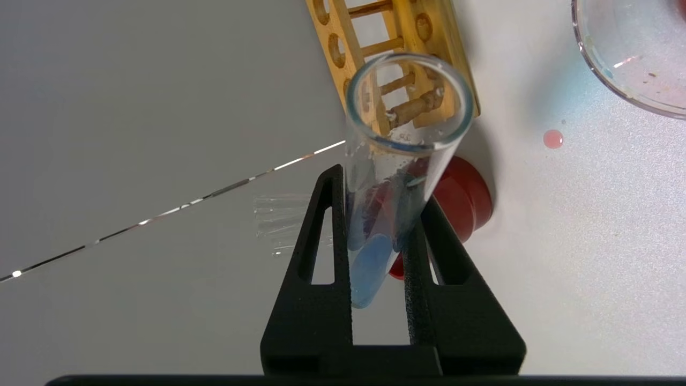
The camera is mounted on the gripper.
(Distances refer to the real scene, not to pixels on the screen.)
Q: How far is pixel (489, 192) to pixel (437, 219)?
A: Approximately 20.5cm
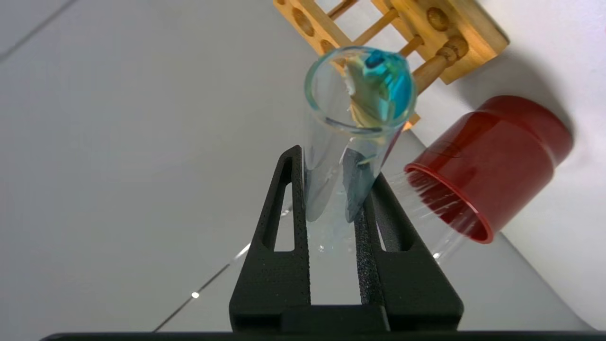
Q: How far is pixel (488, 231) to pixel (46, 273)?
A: Approximately 51.0cm
